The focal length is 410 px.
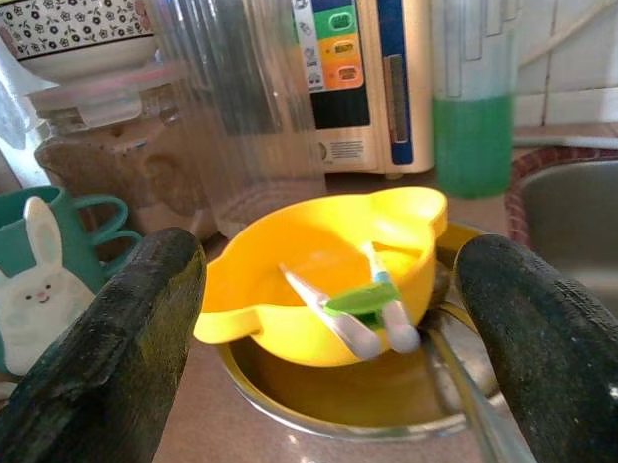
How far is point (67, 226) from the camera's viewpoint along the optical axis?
8.43 inches

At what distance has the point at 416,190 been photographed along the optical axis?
22.5 centimetres

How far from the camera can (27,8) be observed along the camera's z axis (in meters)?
0.227

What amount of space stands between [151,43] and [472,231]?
23.3 cm

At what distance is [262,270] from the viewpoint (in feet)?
0.731

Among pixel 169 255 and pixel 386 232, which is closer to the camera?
pixel 169 255

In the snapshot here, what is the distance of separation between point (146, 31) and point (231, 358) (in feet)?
0.697

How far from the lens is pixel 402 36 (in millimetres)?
288

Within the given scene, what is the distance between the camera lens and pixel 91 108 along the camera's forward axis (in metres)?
0.250

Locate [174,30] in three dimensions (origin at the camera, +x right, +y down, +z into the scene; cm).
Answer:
(-8.4, -12.5, 24.6)

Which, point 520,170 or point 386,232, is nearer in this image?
point 386,232

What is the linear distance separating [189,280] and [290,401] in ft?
0.333

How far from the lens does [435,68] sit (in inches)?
11.52

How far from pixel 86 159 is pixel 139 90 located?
5.8cm

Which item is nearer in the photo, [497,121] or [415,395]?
[415,395]

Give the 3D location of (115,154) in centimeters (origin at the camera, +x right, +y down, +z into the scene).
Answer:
(-12.5, -5.0, 25.5)

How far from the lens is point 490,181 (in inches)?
12.52

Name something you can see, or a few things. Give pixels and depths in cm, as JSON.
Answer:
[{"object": "yellow bowl", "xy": [322, 273], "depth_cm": 23.8}]
